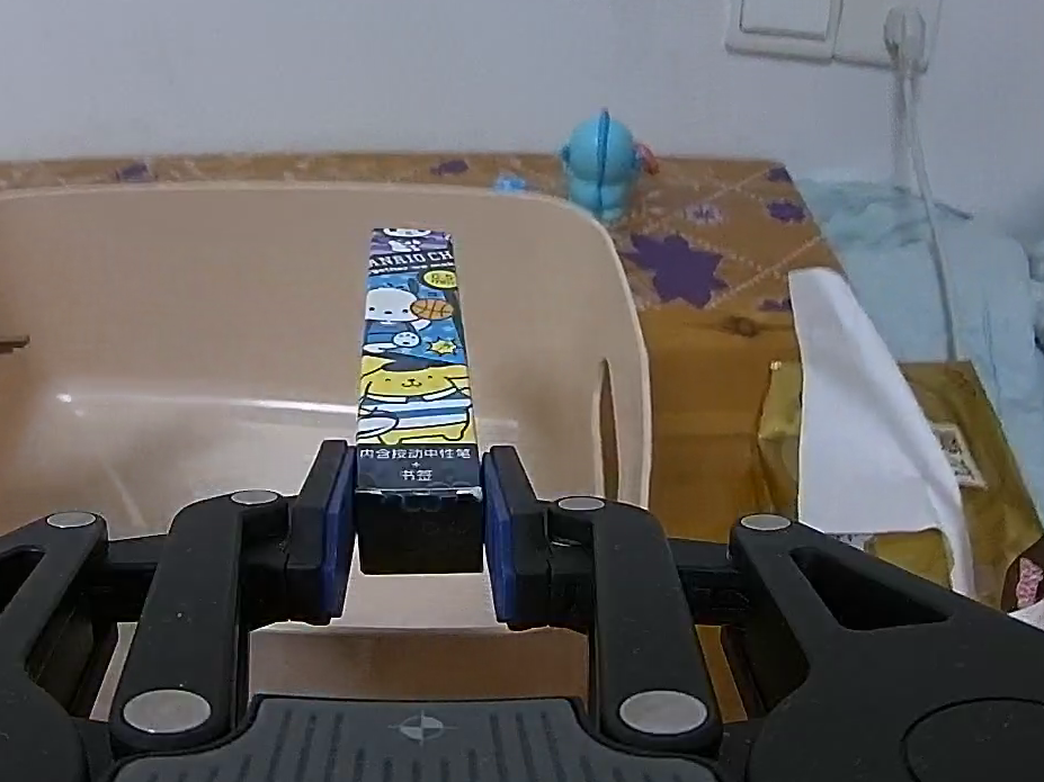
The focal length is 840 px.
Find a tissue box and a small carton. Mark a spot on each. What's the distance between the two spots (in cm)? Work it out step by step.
Tissue box: at (1019, 575), depth ≈ 22.4 cm
Small carton: at (418, 500), depth ≈ 11.7 cm
Difference in the image plane ≈ 22.0 cm
Depth difference = 22.4 − 11.7 = 10.7 cm
Total distance = √(difference in the image plane² + depth difference²) = √(22.0² + 10.7²) = 24.5 cm
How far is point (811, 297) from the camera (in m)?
0.307
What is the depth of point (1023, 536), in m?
0.232
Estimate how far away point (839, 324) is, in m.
0.294
